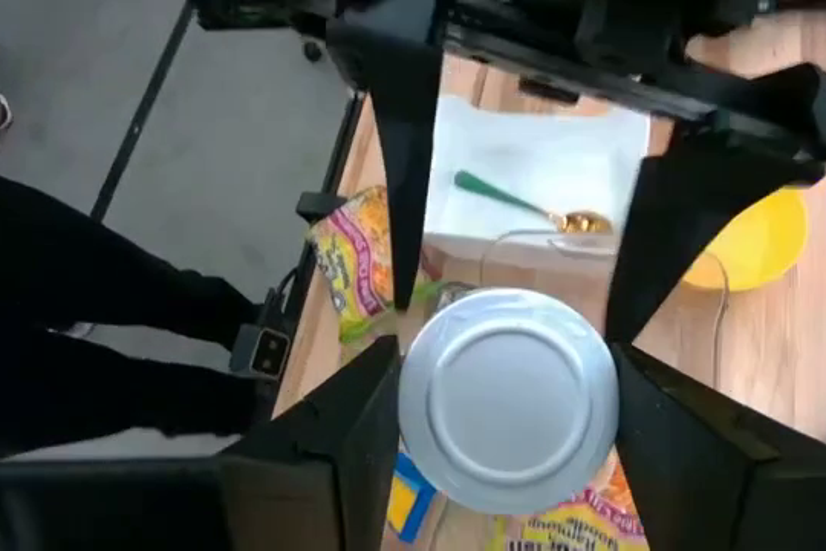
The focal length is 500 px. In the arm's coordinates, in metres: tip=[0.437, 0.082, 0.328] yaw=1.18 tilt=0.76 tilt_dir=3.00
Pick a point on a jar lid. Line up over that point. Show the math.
Jar lid: pixel (510, 404)
Spot straight below the gripper: (509, 361)
Gap right in the picture ≈ 0.001 m
Gap up in the picture ≈ -0.011 m
Picture right, in the arm's axes = (cos(yaw), sin(yaw)) = (cos(1.18), sin(1.18)) = (0.381, 0.925)
Picture up, in the arm's axes = (-sin(yaw), cos(yaw)) = (-0.925, 0.381)
Move = gap right × picture right + gap up × picture up = 0.001 × (0.381, 0.925) + (-0.011) × (-0.925, 0.381) = (0.011, -0.003) m
Goal = tip + move = (0.437, 0.082) + (0.011, -0.003) = (0.448, 0.079) m
Distance to move = √(0.011² + (-0.003)²) = 0.011 m
Lined up before moving (within 0.02 m)? 0.011 < 0.02, so yes
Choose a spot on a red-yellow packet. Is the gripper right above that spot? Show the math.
Red-yellow packet: pixel (591, 522)
Spot straight below the gripper: (509, 361)
Gap right in the picture ≈ 0.015 m
Gap up in the picture ≈ -0.057 m
Picture right, in the arm's axes = (cos(yaw), sin(yaw)) = (cos(1.18), sin(1.18)) = (0.381, 0.925)
Picture up, in the arm's axes = (-sin(yaw), cos(yaw)) = (-0.925, 0.381)
Move = gap right × picture right + gap up × picture up = 0.015 × (0.381, 0.925) + (-0.057) × (-0.925, 0.381) = (0.058, -0.008) m
Goal = tip + move = (0.437, 0.082) + (0.058, -0.008) = (0.495, 0.074) m
Distance to move = √(0.058² + (-0.008)²) = 0.059 m
Lined up (within 0.02 m)? 0.059 ≥ 0.02, so no
